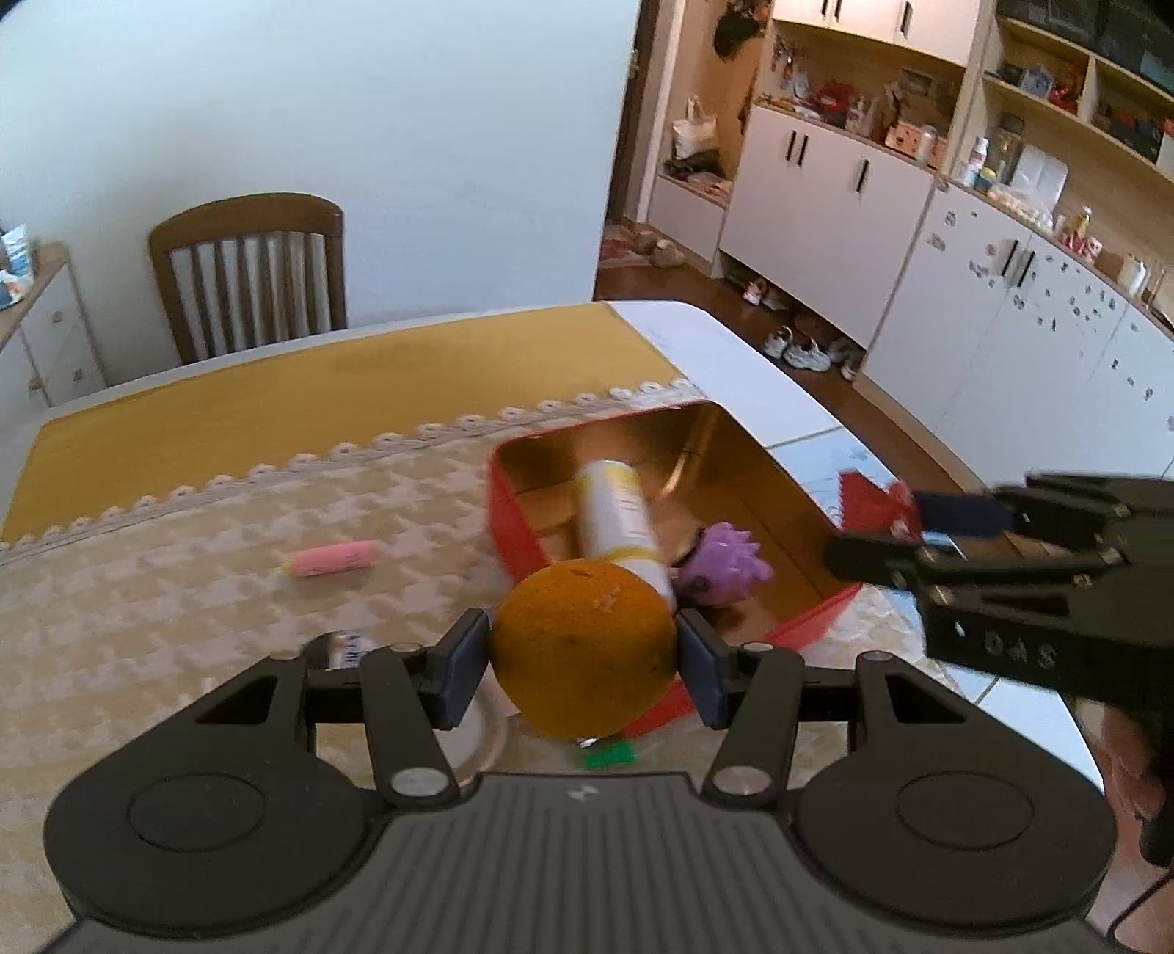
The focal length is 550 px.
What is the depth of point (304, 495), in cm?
36.8
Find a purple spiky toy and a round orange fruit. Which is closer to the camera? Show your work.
Purple spiky toy: at (723, 562), depth ≈ 31.4 cm
Round orange fruit: at (585, 646), depth ≈ 12.8 cm
Comparison: 12.8 < 31.4
Closer: round orange fruit
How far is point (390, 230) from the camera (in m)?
1.073
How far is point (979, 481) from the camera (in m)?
1.645
